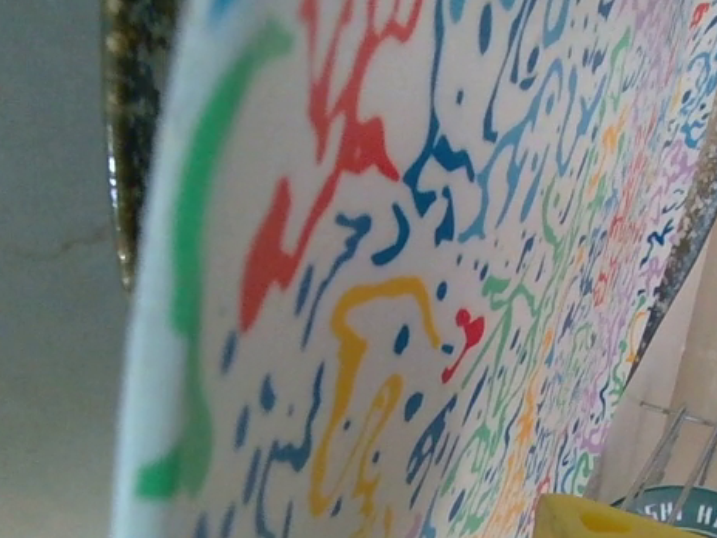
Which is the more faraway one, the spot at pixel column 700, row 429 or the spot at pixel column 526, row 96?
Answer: spot at pixel column 700, row 429
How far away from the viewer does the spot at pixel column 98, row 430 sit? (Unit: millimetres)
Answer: 93
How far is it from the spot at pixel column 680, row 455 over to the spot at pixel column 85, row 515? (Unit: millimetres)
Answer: 383
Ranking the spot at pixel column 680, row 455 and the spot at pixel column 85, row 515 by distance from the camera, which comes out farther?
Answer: spot at pixel column 680, row 455
